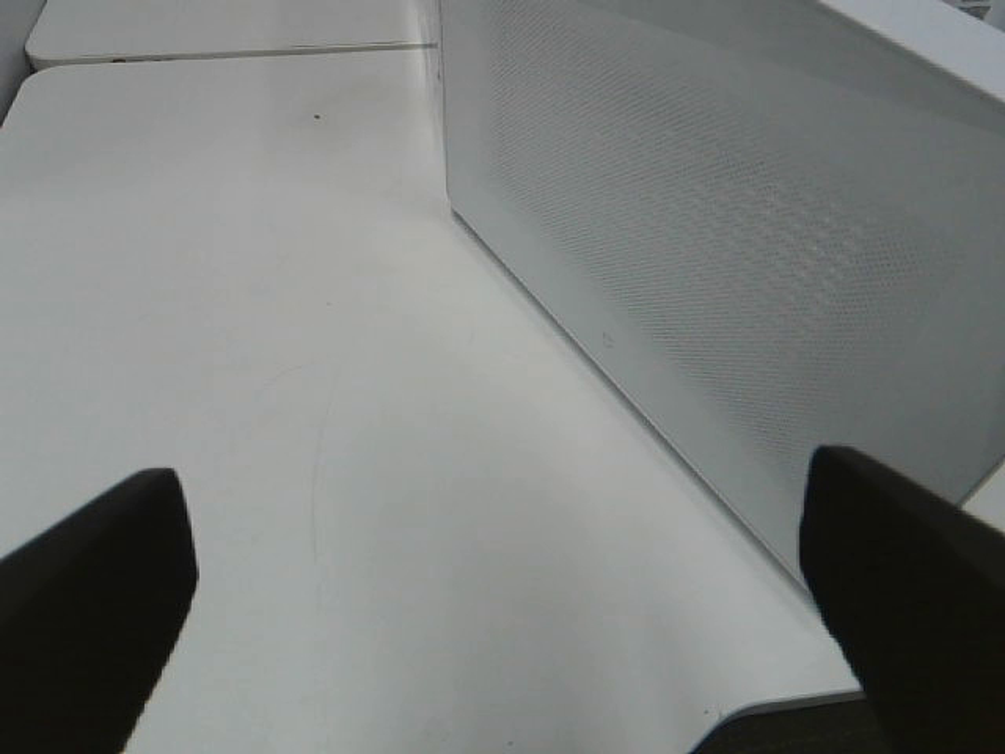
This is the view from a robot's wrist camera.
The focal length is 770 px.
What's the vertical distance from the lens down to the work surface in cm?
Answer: 35.9 centimetres
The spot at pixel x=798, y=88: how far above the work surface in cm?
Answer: 22.1 centimetres
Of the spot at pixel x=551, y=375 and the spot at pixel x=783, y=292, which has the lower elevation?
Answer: The spot at pixel x=551, y=375
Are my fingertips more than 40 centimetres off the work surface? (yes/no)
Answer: No
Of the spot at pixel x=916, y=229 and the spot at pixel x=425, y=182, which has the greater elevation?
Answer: The spot at pixel x=916, y=229
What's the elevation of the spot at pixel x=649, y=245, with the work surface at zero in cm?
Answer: 11.6 centimetres
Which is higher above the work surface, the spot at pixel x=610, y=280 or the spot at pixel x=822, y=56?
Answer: The spot at pixel x=822, y=56
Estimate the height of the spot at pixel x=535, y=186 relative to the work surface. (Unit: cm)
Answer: 9.1 centimetres
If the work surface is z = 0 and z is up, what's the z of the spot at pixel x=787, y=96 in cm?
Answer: 21.6 centimetres
